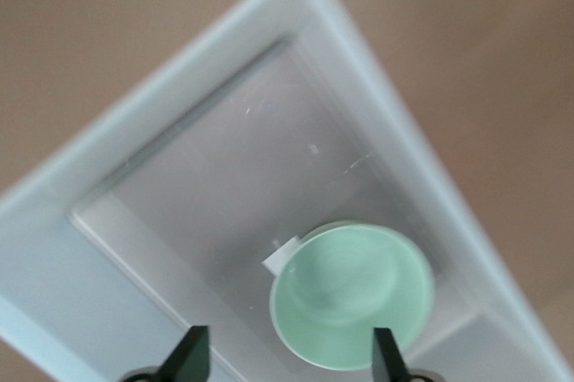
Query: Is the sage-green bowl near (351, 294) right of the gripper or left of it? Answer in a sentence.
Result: With respect to the fingers, the sage-green bowl is located on the right.
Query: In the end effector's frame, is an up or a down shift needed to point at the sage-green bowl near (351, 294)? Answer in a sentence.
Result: In the tool frame, pointing straight at the sage-green bowl near (351, 294) requires the gripper to move down.
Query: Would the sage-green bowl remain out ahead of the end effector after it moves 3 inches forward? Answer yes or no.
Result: yes
